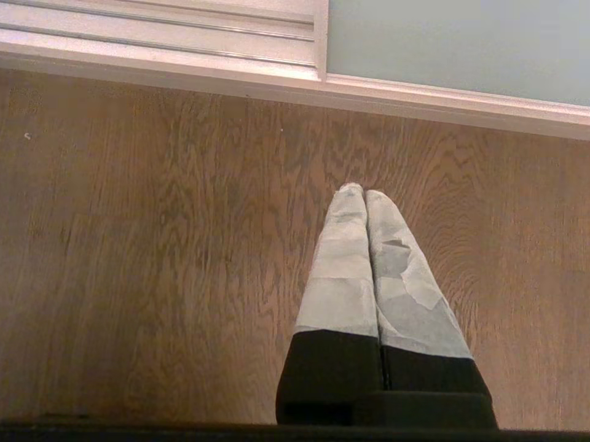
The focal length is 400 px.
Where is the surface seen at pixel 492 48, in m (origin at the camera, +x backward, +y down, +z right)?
(-0.451, -0.205, 0.235)

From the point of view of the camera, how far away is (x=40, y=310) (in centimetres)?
64.0

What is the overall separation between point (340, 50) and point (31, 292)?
1.931ft

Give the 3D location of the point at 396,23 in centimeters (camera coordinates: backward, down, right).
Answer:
(-43.6, -22.2, 11.5)

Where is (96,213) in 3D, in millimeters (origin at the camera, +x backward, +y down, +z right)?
(-655, -11, -313)

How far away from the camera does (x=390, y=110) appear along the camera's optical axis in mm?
636

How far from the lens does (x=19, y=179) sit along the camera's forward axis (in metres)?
0.667

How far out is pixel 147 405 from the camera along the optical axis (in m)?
0.615

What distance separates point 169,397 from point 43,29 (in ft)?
1.923

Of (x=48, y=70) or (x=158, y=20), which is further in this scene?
(x=48, y=70)

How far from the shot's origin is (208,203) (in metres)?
0.649

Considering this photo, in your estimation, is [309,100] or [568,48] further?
[309,100]

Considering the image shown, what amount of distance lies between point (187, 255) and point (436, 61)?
45.9 centimetres

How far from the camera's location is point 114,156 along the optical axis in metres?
0.665

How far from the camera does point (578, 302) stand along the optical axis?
0.611m

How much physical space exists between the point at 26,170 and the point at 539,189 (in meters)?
0.840

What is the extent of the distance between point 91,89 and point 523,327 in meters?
0.807

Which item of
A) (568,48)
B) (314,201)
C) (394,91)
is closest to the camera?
(568,48)

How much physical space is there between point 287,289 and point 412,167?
0.283 m

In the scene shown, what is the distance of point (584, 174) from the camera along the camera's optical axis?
2.068 ft

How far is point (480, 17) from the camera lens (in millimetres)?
405

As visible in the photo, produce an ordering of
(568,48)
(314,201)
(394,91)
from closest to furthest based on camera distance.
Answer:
(568,48), (394,91), (314,201)

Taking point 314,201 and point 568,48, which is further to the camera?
point 314,201
